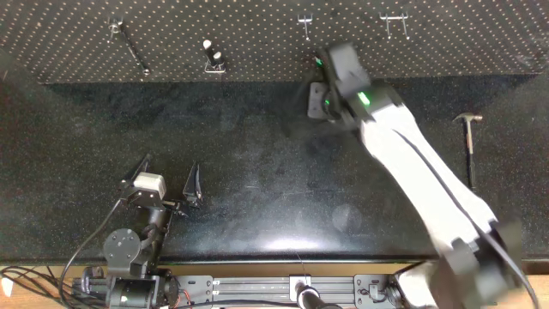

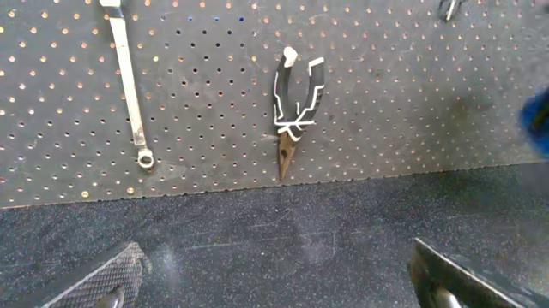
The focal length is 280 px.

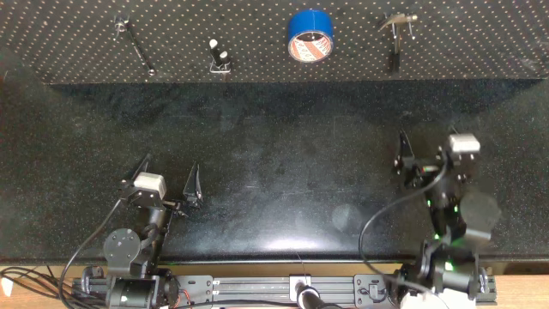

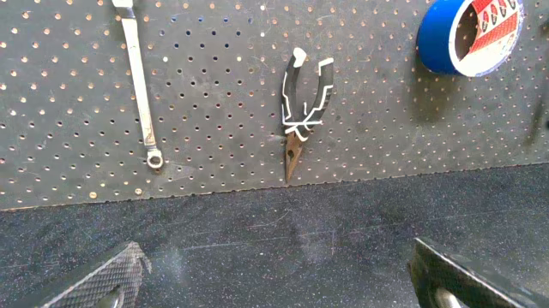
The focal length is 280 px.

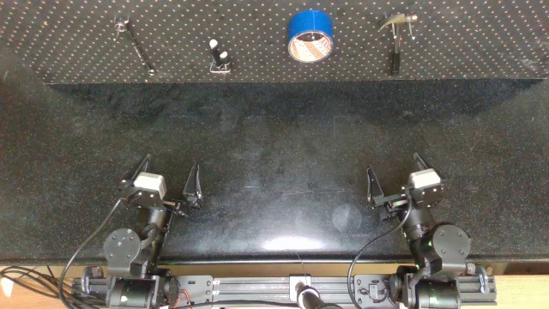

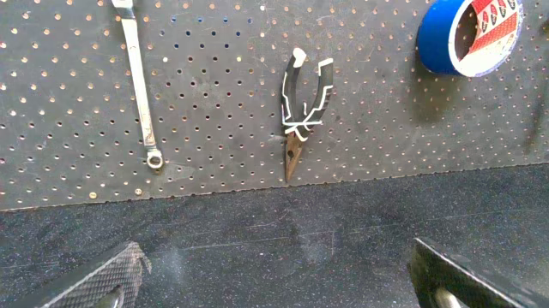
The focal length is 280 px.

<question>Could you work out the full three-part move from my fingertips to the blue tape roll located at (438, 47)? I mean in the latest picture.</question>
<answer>17.2 cm right; 4.4 cm up; 27.2 cm forward</answer>
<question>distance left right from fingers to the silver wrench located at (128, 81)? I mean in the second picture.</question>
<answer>15.7 cm left</answer>
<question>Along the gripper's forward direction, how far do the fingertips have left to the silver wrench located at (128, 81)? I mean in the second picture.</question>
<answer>20.7 cm</answer>
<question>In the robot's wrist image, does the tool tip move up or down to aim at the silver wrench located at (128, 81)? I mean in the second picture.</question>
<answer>Up</answer>
